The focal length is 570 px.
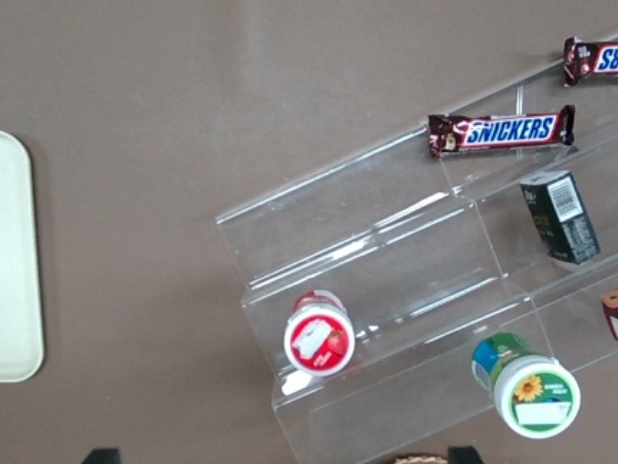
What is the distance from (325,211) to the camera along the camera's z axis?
57.8 centimetres

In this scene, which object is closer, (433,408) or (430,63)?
(433,408)

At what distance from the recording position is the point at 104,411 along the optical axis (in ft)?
2.00

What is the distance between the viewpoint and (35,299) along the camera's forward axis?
59.6cm

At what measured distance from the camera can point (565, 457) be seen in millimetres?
599

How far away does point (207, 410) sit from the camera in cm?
60.6

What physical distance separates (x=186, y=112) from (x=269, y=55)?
10.0 centimetres

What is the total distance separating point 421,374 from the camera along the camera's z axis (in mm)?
523

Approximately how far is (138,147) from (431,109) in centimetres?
29.6

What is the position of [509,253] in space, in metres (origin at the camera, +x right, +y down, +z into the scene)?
(0.206, 0.022, 0.578)

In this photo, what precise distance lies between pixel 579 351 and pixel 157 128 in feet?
1.50

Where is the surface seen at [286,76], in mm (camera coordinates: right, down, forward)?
(-22, -154, 574)

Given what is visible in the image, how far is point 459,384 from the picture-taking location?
0.51 meters

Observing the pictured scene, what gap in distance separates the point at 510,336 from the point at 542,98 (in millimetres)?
282

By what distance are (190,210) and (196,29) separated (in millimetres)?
177

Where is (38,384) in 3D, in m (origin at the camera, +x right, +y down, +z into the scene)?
(-0.285, 0.161, 0.607)

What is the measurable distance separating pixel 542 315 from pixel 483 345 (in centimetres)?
11.7

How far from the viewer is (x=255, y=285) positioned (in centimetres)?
58.2

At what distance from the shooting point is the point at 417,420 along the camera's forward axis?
1.665ft

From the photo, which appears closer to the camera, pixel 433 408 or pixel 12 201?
pixel 433 408
